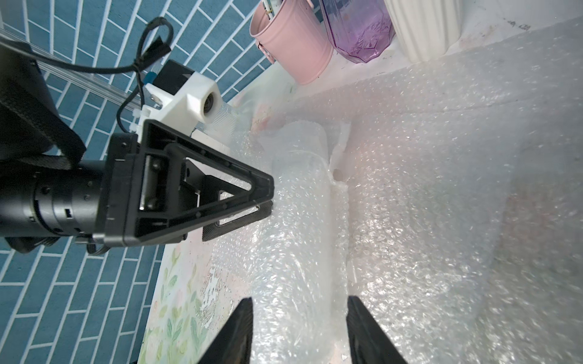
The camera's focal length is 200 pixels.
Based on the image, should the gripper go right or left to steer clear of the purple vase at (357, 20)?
left

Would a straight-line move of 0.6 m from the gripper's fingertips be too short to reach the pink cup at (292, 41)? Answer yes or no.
no

